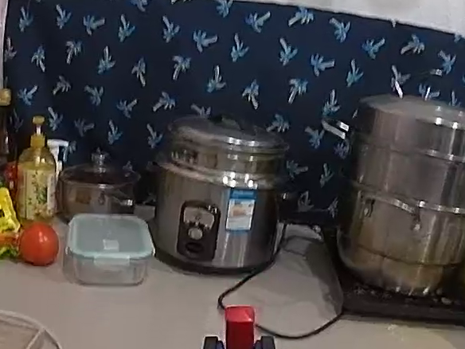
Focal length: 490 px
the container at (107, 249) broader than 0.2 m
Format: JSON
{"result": false}
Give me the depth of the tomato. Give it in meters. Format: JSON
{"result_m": 0.824}
